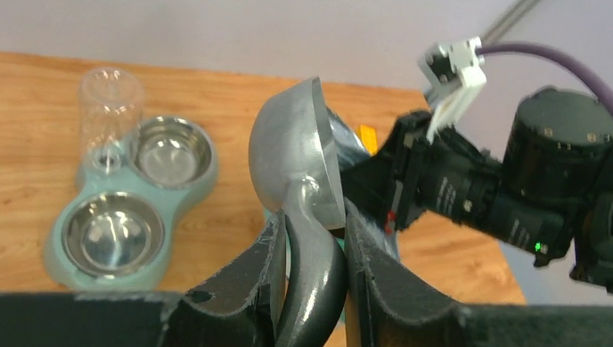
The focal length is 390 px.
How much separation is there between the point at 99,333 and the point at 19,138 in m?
0.673

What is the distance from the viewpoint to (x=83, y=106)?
42.7cm

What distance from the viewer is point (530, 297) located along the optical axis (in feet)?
2.881

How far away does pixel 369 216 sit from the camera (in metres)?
0.360

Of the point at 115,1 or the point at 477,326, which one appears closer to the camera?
the point at 477,326

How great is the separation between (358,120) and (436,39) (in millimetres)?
270

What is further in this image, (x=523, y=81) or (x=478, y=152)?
(x=523, y=81)

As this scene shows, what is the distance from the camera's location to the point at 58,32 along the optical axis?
24.67 inches

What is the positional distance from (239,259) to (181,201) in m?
0.502

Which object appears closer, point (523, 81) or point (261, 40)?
point (261, 40)

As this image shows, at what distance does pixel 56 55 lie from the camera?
0.662 metres

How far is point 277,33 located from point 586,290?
0.829 meters

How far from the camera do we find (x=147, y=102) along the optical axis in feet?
2.271

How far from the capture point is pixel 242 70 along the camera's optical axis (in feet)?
2.688

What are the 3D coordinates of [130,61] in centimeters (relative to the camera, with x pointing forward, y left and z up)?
(71.5, 32.2, 20.6)

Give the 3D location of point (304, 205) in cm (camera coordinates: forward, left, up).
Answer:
(15.2, 0.1, -1.3)

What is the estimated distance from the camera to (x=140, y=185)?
21.83 inches

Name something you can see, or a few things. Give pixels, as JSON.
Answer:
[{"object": "clear bottle", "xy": [110, 111]}]
